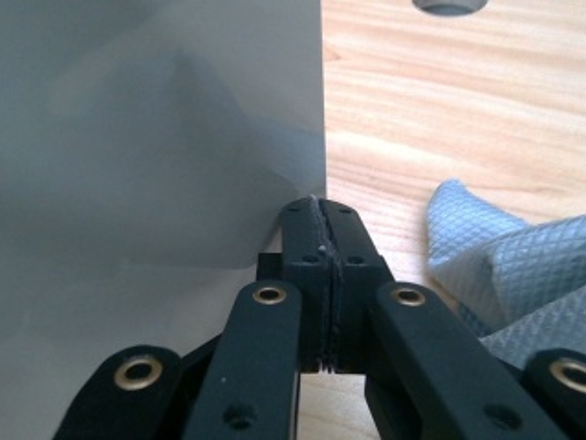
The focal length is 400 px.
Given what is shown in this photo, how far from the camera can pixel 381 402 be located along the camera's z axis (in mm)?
74

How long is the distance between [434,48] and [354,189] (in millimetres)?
122

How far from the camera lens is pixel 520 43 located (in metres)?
0.239

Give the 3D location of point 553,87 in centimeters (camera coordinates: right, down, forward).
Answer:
(13.9, -7.1, 21.5)

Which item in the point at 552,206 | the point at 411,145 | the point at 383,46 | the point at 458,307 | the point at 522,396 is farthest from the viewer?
the point at 383,46

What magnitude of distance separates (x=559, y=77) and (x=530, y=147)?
58mm

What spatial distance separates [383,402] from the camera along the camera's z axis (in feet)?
0.240

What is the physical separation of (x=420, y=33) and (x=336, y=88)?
7.5 cm

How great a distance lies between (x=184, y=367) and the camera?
0.061 metres

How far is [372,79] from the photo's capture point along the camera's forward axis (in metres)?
0.233

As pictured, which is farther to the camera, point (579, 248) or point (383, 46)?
point (383, 46)

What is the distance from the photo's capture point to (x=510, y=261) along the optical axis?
111mm

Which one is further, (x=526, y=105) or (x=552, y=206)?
(x=526, y=105)

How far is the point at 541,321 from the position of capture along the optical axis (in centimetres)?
9.9

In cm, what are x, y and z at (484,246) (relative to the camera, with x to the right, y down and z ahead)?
(5.6, 0.8, 11.7)

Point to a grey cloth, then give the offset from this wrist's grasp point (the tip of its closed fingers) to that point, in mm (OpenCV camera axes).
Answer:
(553, 275), offset (63, 8, -7)

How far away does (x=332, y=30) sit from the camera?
26.8 centimetres

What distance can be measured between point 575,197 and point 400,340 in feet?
0.512
